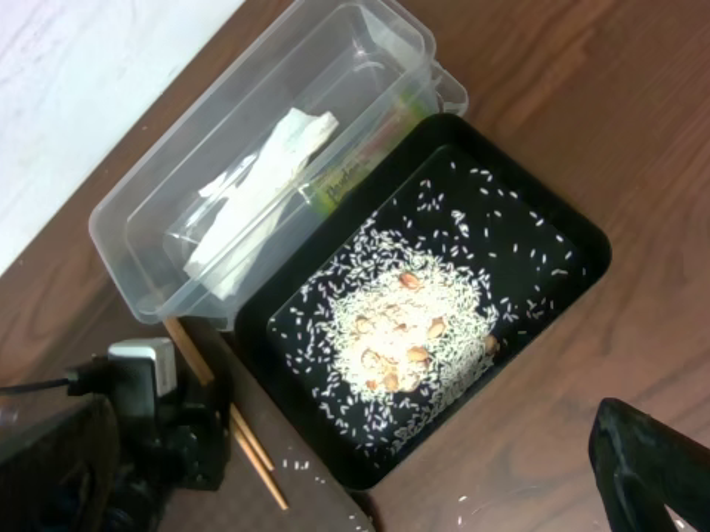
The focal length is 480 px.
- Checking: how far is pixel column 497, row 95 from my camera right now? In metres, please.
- Approx. 0.423 metres.
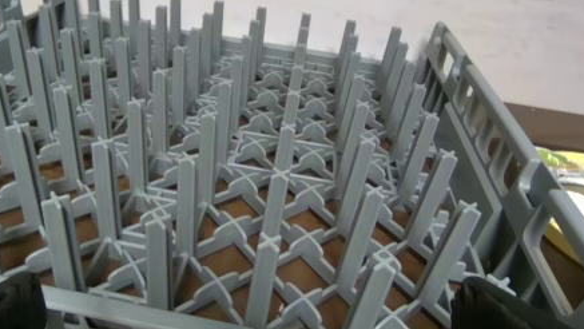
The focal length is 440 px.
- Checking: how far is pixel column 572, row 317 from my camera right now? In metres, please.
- Approx. 0.236 metres.
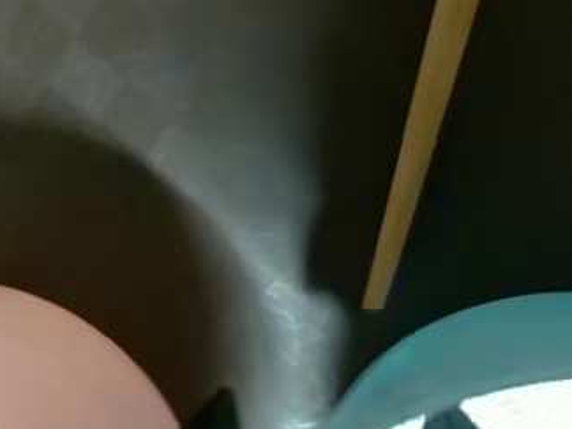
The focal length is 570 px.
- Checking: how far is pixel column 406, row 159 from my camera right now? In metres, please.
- Approx. 0.106 metres.
